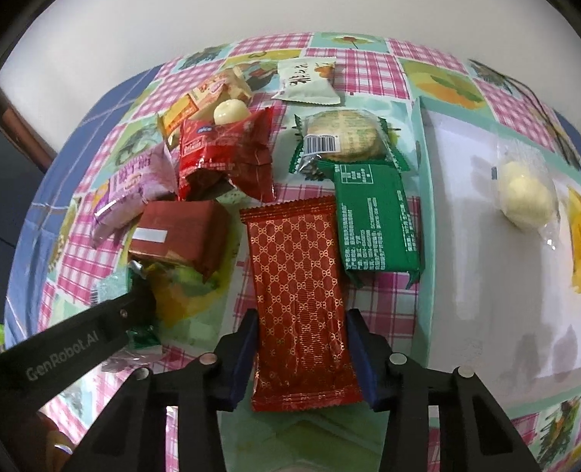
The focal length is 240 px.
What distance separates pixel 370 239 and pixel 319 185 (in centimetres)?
6.5

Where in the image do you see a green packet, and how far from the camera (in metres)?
[376,216], 0.119 metres

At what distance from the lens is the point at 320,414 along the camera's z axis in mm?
102

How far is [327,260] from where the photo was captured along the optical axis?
0.12 meters

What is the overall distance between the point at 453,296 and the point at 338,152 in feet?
0.39

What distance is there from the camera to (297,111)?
0.662ft

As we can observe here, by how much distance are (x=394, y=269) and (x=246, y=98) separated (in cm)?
20.0

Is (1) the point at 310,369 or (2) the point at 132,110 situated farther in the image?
(2) the point at 132,110

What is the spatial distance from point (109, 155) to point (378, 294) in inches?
13.80

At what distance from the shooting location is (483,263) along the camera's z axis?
0.12m

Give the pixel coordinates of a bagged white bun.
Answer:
(525,193)

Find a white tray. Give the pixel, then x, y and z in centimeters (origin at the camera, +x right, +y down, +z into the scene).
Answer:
(487, 288), at (12.9, 3.2, 11.2)

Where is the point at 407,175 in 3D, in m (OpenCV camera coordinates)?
(0.087, -0.046, 0.157)

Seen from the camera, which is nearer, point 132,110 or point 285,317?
point 285,317

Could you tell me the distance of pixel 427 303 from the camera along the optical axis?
0.10m

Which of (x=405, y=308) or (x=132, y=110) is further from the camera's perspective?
(x=132, y=110)

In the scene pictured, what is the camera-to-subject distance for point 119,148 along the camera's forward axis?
23.8cm

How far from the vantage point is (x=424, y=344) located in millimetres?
89

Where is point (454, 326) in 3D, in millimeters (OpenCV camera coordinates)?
(98, 53, 108)

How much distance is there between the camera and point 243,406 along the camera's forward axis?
10.8 centimetres
